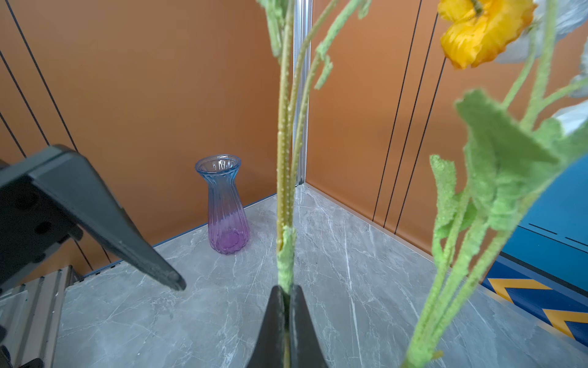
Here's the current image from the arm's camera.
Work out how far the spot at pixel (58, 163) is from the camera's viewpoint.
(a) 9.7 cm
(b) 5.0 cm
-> (a)
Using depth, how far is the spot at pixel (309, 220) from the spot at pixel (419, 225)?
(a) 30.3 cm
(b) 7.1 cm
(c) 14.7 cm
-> (a)
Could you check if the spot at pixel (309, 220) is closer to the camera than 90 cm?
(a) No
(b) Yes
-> (b)
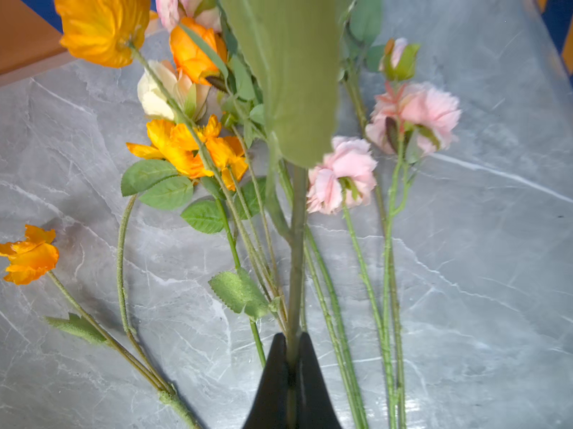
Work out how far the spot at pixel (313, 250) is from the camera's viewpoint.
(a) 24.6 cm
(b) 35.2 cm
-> (a)
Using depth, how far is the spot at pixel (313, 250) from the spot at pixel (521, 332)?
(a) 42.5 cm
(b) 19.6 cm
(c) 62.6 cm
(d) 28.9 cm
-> (b)
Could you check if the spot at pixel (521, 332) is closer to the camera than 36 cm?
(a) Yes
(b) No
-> (a)
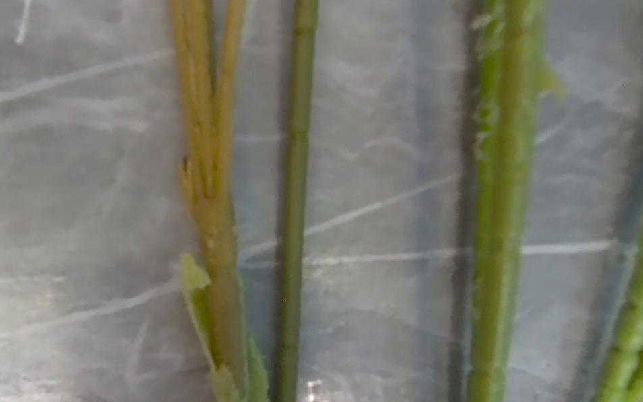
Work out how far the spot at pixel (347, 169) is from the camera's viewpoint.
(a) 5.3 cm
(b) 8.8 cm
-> (b)
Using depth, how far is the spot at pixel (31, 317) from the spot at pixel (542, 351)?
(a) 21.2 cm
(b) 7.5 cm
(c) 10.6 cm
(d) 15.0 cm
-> (c)
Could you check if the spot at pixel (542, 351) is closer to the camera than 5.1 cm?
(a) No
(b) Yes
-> (a)
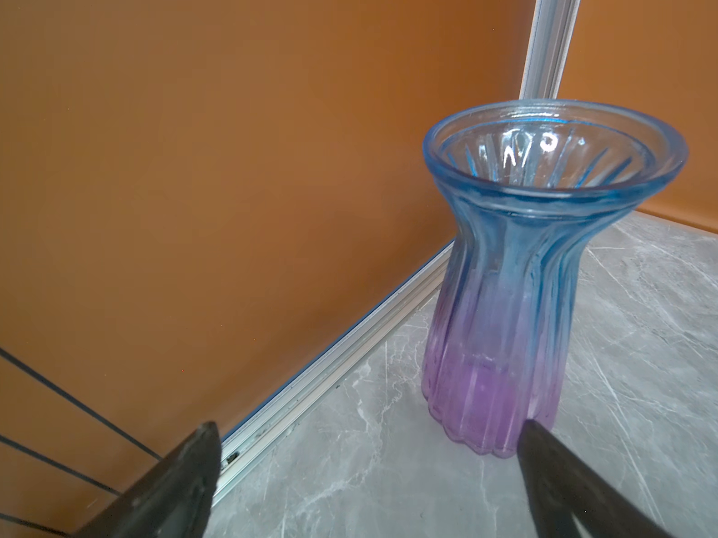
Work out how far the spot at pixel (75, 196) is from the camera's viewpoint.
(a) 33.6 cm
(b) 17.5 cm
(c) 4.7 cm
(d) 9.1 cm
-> (b)
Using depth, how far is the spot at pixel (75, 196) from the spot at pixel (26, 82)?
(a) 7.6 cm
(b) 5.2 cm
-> (b)
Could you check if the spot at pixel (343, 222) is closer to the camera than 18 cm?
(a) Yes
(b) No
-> (b)
